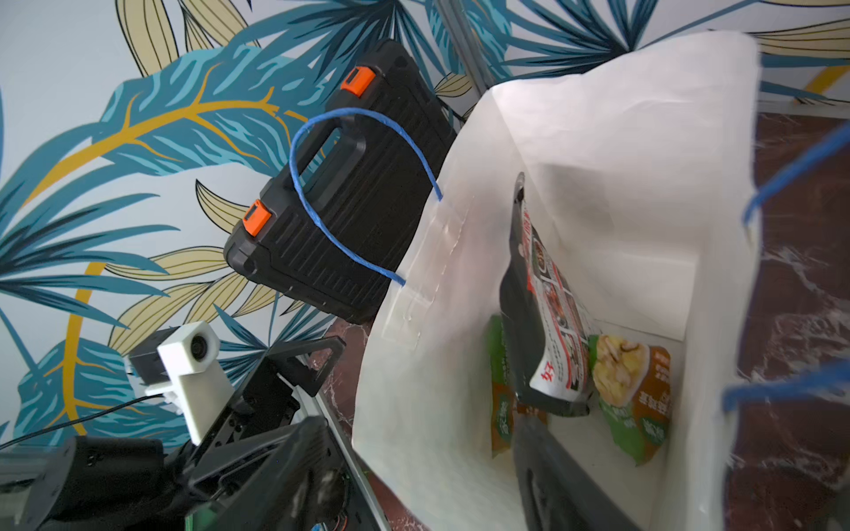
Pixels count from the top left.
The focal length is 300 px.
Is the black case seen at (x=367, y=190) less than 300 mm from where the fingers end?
Nope.

